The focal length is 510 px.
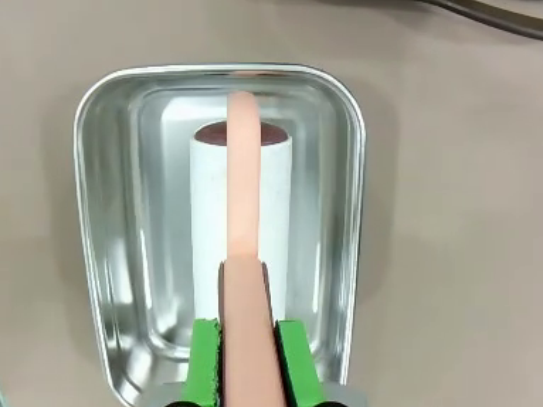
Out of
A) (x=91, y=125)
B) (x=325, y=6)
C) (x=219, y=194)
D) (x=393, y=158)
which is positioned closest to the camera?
(x=219, y=194)

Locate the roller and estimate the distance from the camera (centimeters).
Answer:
(207, 217), 20.4 centimeters

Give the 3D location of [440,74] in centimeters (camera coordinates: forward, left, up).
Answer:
(25.7, -8.9, 6.9)

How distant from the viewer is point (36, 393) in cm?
32.9

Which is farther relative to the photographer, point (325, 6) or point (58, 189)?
point (58, 189)

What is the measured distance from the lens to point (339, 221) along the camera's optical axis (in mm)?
240

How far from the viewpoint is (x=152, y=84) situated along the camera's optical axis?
0.246 metres

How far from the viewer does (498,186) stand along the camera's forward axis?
272 millimetres

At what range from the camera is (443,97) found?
0.261 metres

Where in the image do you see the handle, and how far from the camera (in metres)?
[244, 202], 0.178 metres

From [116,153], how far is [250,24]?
96 mm

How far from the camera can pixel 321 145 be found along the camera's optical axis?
0.261 meters

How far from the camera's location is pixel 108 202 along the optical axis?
0.253 metres

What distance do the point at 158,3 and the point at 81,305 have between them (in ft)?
0.616

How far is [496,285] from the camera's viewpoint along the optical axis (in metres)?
0.289

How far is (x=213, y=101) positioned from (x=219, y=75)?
0.045 metres

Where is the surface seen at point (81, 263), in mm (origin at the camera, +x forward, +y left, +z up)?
(297, 115, -36)

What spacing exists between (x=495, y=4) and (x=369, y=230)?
5.65 inches

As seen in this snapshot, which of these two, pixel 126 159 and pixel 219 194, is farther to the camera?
pixel 126 159
